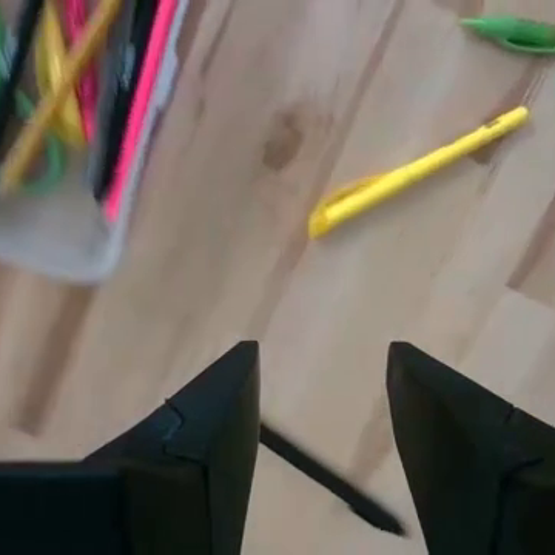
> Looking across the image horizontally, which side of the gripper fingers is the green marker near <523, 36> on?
right
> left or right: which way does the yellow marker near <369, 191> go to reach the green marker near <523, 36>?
right
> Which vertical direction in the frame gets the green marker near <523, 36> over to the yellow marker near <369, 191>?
down
